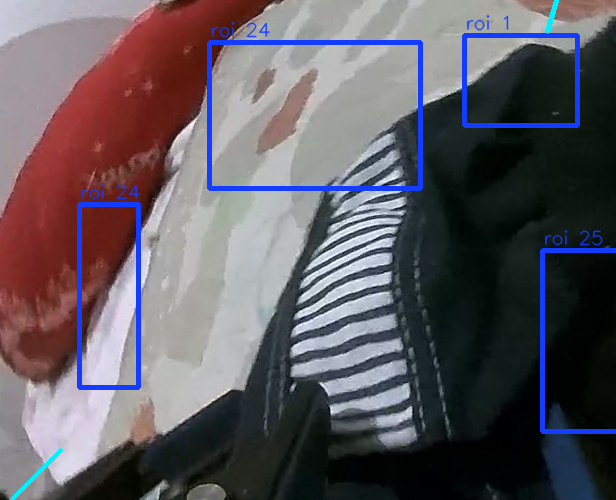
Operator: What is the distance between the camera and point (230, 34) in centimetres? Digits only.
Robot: 78.5
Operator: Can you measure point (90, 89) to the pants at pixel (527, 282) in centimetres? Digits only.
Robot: 90.1
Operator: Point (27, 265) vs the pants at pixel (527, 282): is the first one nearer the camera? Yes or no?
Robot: no
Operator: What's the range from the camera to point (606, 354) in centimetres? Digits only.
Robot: 9.0
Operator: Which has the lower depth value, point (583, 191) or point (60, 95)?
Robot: point (583, 191)
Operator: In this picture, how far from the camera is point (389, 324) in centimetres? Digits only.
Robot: 11.9
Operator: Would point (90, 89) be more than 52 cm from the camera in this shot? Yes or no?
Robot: yes
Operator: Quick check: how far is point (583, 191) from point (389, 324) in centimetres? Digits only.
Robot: 5.2
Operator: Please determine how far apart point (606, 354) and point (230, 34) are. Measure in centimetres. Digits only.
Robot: 80.2
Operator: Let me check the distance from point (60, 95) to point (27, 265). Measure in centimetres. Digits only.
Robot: 108.2
